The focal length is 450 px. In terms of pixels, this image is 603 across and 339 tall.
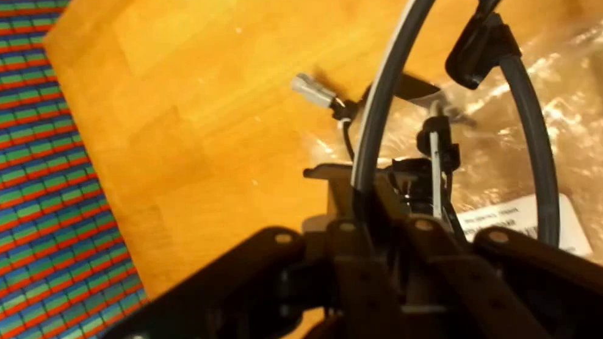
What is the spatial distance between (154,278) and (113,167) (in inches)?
7.71

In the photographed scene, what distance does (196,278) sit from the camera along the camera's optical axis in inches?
3.99

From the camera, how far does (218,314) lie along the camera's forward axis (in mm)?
92

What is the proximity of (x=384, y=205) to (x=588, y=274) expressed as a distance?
0.056 meters

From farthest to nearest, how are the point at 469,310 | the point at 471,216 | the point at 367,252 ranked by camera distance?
1. the point at 471,216
2. the point at 367,252
3. the point at 469,310

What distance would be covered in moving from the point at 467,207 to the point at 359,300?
0.287 m

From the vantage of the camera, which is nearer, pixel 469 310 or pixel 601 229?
pixel 469 310

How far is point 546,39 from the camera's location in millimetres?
284

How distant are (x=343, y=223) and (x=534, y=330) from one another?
2.26 inches

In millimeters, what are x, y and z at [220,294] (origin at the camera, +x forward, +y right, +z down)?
(95, -17, 27)

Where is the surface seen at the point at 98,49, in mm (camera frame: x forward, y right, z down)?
(619, -286, -170)

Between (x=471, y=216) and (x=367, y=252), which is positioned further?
(x=471, y=216)

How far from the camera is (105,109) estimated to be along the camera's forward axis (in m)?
0.659

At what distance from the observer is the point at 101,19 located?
1.937 ft

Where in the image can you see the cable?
[392, 78]

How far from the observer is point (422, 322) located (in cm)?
9.2

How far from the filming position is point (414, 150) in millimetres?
360

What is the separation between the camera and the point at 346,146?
0.403 meters
